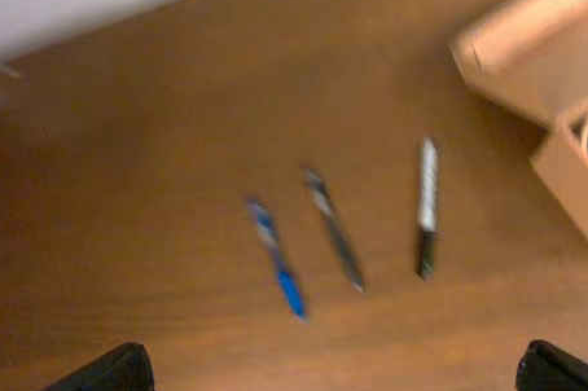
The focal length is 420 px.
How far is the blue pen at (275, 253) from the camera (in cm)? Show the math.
Real size ≈ 14.1 cm
Edges: (254, 198), (300, 317)
Size in pixels = √((300 − 254)² + (317 − 198)²) = 128 px
Depth = focal length × real size / size in pixels = 420 × 14.1 / 128 = 46.3 cm
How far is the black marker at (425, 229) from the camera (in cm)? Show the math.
Real size ≈ 14.3 cm
Edges: (424, 278), (429, 139)
Size in pixels = √((429 − 424)² + (278 − 139)²) = 139 px
Depth = focal length × real size / size in pixels = 420 × 14.3 / 139 = 43.2 cm
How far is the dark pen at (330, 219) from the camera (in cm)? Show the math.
Real size ≈ 14.1 cm
Edges: (309, 168), (360, 290)
Size in pixels = √((360 − 309)² + (290 − 168)²) = 132 px
Depth = focal length × real size / size in pixels = 420 × 14.1 / 132 = 44.9 cm
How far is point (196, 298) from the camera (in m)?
0.469
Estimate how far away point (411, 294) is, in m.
0.418
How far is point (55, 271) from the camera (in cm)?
51.8
